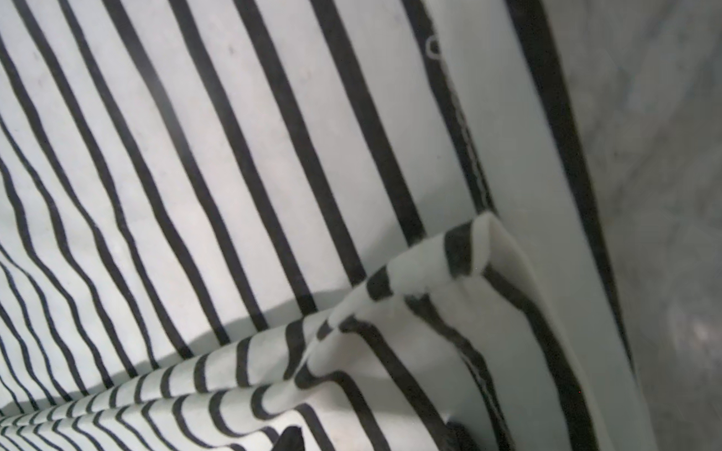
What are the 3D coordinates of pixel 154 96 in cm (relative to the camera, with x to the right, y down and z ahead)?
(-5.6, -3.3, 10.4)

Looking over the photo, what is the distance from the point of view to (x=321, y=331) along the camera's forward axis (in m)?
0.10

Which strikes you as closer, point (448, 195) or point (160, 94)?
point (448, 195)

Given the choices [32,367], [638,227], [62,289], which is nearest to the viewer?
[638,227]

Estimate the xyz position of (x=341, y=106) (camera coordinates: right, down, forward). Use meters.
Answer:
(-0.004, -0.024, 0.082)

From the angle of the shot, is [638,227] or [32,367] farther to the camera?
[32,367]

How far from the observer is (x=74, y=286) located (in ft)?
0.49

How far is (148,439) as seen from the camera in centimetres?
14.9

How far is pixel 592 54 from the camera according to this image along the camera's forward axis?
0.07 metres

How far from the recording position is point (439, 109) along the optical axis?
7.5 centimetres

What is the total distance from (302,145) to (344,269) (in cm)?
3.0

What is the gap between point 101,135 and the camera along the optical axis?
11.7 cm

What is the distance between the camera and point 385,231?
87 millimetres

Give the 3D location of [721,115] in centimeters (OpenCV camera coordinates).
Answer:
(5.9, -1.7, 6.0)

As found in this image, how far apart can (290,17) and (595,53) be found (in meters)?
0.06

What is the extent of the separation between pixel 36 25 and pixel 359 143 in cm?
10.8

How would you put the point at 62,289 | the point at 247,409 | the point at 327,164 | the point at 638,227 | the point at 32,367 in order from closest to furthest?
the point at 638,227 < the point at 327,164 < the point at 247,409 < the point at 62,289 < the point at 32,367

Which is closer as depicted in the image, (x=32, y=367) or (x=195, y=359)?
(x=195, y=359)

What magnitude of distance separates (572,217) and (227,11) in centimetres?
8.5

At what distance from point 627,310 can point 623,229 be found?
1.6cm

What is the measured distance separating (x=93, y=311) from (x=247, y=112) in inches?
4.39

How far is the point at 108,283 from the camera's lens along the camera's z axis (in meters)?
0.14

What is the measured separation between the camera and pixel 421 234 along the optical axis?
0.276 feet
